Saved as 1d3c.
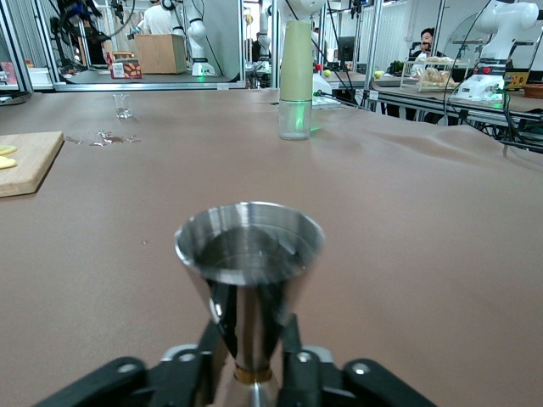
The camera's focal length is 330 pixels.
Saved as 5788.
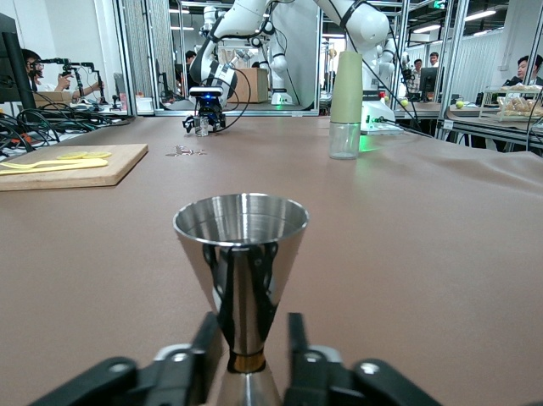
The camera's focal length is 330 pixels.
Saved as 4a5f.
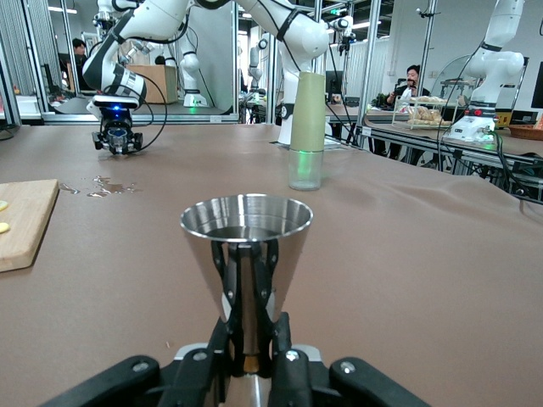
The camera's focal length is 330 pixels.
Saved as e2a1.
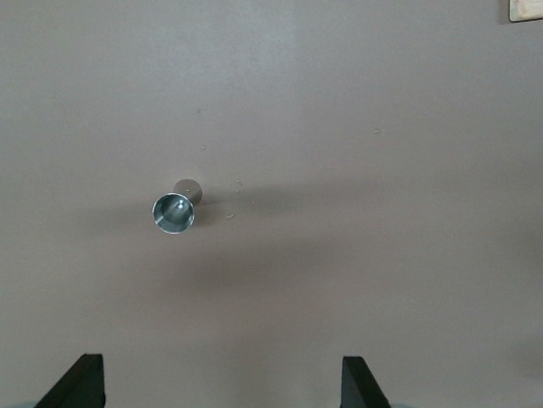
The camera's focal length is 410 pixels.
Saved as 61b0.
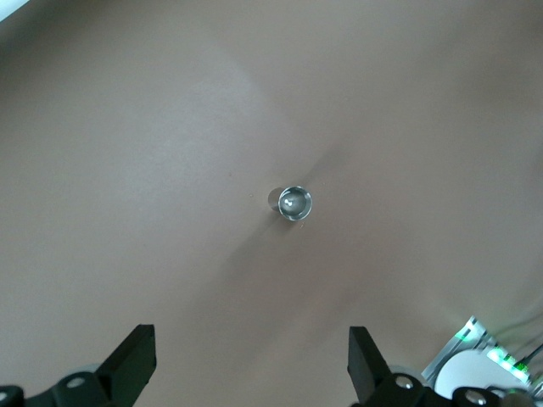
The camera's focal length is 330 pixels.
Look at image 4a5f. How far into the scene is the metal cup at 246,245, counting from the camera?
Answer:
9.8 cm
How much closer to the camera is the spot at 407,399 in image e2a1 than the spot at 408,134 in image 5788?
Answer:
50.3 cm
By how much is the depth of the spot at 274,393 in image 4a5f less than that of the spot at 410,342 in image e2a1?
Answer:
56.3 cm
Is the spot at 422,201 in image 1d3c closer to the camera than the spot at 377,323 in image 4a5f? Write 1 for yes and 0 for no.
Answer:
0
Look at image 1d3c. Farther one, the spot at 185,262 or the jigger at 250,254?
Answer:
the jigger at 250,254
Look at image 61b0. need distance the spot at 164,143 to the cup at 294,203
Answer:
23.0 cm
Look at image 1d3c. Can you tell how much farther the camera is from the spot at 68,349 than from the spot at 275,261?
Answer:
7.0 cm
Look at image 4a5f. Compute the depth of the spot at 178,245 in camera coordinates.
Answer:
44.1 cm
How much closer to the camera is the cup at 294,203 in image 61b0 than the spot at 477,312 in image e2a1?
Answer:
11.1 cm
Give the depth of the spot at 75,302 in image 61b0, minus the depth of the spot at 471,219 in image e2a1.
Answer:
-9.2 cm
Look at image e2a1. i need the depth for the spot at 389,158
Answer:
57.7 cm
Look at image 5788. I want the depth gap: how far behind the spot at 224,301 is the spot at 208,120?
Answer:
107.8 cm
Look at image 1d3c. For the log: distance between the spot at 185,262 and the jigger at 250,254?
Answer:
3.4 cm
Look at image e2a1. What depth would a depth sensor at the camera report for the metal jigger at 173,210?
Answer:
48.0 cm
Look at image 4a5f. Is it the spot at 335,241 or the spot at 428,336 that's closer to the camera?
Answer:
the spot at 428,336
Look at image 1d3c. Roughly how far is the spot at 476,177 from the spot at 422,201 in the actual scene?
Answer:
15.9 cm
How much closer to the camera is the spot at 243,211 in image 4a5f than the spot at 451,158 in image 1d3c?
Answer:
46.8 cm
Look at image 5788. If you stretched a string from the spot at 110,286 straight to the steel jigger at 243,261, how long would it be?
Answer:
22.4 cm
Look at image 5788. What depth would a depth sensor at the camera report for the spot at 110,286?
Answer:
27.3 cm
